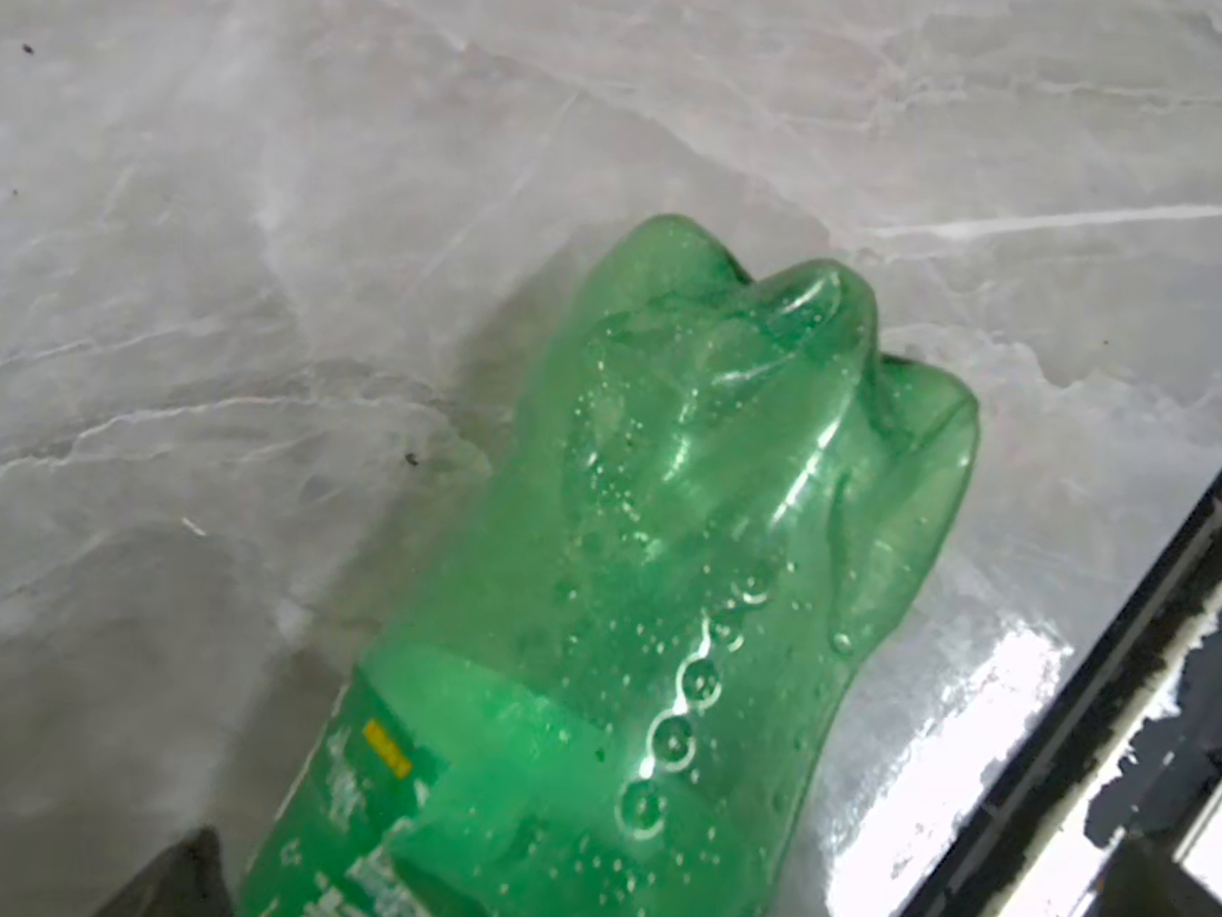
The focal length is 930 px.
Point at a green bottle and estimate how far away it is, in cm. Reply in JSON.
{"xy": [517, 860], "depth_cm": 10.0}
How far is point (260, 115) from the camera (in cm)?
18.5
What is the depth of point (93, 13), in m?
0.188
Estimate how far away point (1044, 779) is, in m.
0.162
